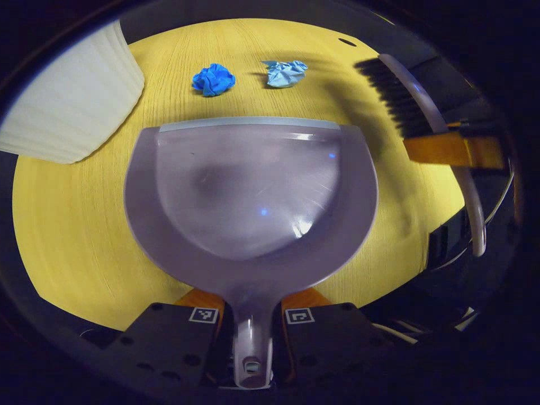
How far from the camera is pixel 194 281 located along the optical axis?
9.9 cm

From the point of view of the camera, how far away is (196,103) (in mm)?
179

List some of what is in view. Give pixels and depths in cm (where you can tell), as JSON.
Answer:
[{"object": "wooden desktop", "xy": [72, 225]}, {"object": "dustpan", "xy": [252, 197], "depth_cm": 15.4}, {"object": "dark blue scrap", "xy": [213, 79], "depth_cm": 14.9}, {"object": "white ribbed garbage bin", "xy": [72, 112]}, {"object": "broom", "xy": [399, 95]}, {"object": "light blue scrap", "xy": [285, 73], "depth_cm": 17.5}]

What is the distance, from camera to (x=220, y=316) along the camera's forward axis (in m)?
0.070

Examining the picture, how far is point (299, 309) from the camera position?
7.6cm

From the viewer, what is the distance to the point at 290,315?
7.2 cm

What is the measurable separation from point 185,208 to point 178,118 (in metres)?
0.130

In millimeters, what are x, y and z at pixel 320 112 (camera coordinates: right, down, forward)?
(69, -132, 202)

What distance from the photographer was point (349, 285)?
7.40 inches

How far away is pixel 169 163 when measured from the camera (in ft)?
0.478

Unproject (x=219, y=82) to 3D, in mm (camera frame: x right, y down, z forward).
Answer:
(-54, -160, 159)

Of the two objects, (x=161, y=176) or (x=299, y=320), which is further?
(x=161, y=176)

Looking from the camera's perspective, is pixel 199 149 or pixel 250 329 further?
pixel 199 149

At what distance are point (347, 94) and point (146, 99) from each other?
299 millimetres

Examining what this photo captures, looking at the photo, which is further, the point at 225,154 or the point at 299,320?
the point at 225,154

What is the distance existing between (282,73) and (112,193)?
0.899ft

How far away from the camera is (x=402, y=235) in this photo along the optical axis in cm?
20.7
